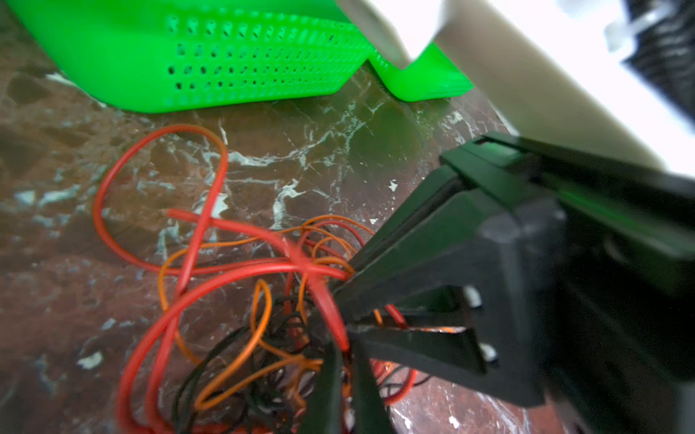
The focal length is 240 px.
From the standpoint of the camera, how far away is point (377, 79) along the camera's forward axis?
11.98 inches

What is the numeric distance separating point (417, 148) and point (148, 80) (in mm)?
246

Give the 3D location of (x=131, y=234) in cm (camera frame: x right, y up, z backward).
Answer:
(-10.6, -0.9, -11.9)

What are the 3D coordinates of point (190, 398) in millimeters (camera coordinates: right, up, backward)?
(-65, -71, -101)

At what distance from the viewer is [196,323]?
0.387 feet

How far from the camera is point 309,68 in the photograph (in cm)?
17.4

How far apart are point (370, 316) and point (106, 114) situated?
0.572 ft

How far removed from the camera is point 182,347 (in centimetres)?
11.0

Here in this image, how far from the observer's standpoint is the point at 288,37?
0.14 metres

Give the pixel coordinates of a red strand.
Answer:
[203,223]

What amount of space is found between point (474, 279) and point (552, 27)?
2.03 inches

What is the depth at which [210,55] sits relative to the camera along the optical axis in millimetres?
120

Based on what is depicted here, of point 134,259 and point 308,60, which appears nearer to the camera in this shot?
point 134,259

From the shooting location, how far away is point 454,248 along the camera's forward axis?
0.06 m

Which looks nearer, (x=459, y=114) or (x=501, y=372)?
(x=501, y=372)

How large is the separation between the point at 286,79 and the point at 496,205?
0.16 m

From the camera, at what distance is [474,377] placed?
8.0 cm

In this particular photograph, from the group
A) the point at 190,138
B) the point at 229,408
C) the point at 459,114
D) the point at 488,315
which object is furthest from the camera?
the point at 459,114
